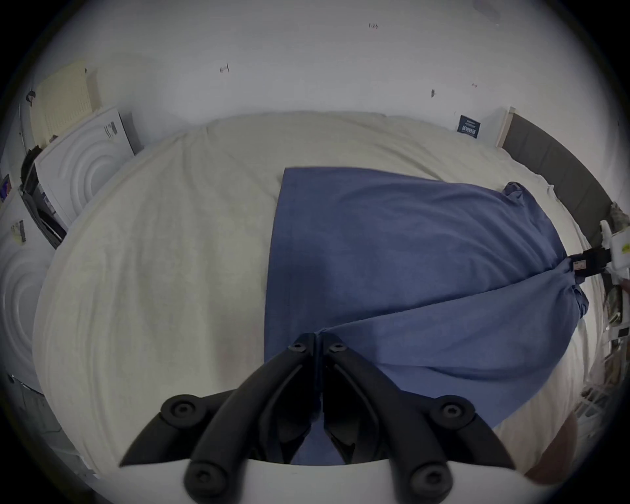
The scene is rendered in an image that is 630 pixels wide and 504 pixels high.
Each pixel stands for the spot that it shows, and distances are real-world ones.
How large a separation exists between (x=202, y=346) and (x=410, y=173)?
1.174 ft

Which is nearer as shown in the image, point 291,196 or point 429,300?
point 429,300

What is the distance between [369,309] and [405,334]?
0.111 feet

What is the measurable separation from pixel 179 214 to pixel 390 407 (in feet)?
0.936

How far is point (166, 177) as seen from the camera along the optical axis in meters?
0.285

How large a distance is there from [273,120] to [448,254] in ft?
2.019

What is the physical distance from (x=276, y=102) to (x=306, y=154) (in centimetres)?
63.6

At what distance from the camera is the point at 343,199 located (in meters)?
0.209

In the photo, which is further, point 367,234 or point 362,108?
point 362,108

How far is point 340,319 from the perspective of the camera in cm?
13.0

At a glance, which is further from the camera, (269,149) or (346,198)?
(269,149)

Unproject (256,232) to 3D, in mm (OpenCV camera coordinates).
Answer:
(-61, -21, 187)

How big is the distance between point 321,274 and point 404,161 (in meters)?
0.285

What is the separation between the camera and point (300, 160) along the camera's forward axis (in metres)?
0.285

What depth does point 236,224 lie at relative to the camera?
0.637 feet

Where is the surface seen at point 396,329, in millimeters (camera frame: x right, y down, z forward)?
(57, 54, 116)

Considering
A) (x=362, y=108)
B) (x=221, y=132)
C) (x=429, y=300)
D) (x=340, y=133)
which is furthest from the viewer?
(x=362, y=108)

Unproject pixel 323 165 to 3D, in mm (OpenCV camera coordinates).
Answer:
(12, -136, 273)

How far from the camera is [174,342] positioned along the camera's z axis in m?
0.116

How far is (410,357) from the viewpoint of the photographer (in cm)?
10.8

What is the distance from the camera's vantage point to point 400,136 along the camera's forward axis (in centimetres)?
41.4

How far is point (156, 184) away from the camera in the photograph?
0.270 m

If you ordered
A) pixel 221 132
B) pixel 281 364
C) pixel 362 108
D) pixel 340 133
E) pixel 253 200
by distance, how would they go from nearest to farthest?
pixel 281 364, pixel 253 200, pixel 340 133, pixel 221 132, pixel 362 108
